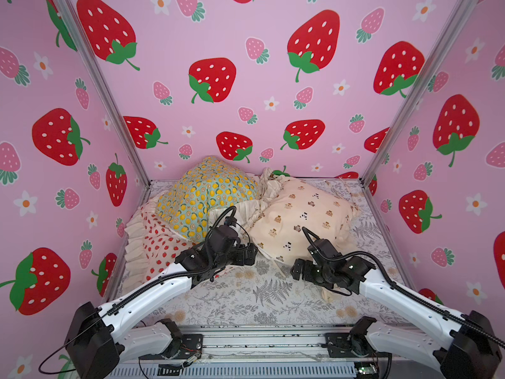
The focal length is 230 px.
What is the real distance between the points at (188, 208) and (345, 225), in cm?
65.9
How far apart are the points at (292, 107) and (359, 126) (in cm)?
32.9
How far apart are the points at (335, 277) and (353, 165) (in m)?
0.807
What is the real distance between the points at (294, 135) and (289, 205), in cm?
35.5
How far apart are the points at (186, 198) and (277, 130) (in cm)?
52.6
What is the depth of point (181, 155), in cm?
116.1
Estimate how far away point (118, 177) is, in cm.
102.5
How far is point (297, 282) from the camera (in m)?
0.897
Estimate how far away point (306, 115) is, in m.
0.996
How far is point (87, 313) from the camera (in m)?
0.419
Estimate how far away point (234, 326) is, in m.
0.820
